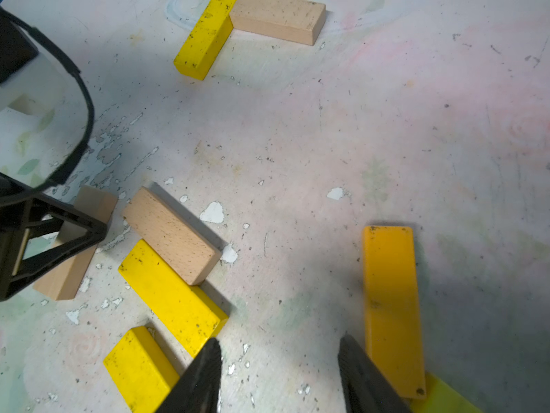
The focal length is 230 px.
**Which of the point at (89,48) and the point at (87,362) is the camera farther from?
a. the point at (89,48)
b. the point at (87,362)**
a. the point at (89,48)

**Which of the point at (308,47) and the point at (471,71) is the camera farther from?
a. the point at (471,71)
b. the point at (308,47)**
b. the point at (308,47)

**What's the 3D distance the point at (471,71) to the point at (87,362)?
a. 61.6 cm
b. 37.3 cm**
b. 37.3 cm

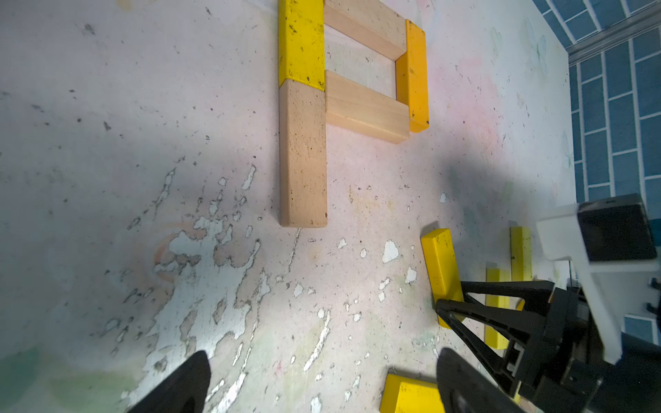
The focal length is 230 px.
**Which of the point at (517,202) and the point at (56,327) is the camera farther from?
a. the point at (56,327)
b. the point at (517,202)**
b. the point at (517,202)

**Which of the point at (390,69) and the point at (118,110) is the camera farther from?
a. the point at (118,110)
b. the point at (390,69)**
b. the point at (390,69)

**What's the 3D distance the point at (188,218) to the point at (393,292)?
a. 16.8 cm
b. 11.9 cm**
a. 16.8 cm

